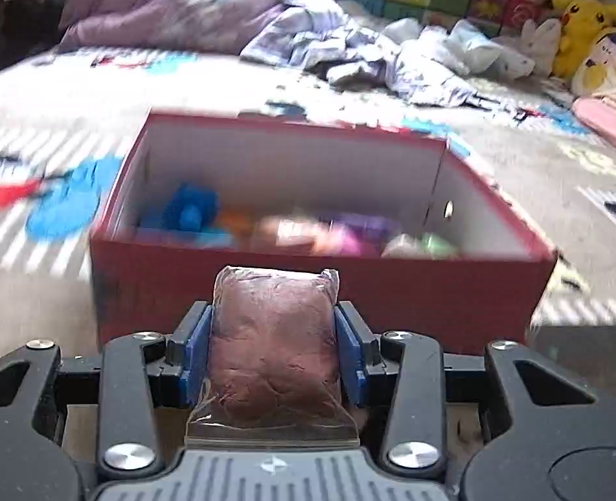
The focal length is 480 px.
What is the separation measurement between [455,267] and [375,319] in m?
0.054

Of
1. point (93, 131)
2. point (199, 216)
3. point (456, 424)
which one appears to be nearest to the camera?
point (456, 424)

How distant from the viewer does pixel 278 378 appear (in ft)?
0.421

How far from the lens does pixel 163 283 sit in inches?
9.57

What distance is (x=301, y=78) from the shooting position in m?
0.980

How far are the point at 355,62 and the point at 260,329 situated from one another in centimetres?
102.4

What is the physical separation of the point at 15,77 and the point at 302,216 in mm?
711

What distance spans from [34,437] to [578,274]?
0.538m

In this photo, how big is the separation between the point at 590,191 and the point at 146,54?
0.959m

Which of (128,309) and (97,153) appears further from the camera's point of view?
(97,153)

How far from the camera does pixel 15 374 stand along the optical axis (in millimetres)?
81

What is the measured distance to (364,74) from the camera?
1.004 m

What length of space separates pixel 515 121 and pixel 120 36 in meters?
0.954

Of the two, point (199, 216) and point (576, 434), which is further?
point (199, 216)

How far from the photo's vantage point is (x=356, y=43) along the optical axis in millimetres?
1092

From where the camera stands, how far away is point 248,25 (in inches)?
43.25

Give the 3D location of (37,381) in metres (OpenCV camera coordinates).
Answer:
(-0.048, 0.025, 0.076)

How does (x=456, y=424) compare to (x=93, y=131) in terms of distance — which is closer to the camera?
(x=456, y=424)

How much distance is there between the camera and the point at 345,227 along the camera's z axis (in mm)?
375

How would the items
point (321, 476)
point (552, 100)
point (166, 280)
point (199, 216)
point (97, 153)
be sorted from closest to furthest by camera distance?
1. point (321, 476)
2. point (166, 280)
3. point (199, 216)
4. point (97, 153)
5. point (552, 100)

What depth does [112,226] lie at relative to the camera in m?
0.272

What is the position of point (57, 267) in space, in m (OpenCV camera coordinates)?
(-0.198, 0.017, 0.350)

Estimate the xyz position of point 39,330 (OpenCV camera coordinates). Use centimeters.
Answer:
(-18.1, 5.9, 29.2)
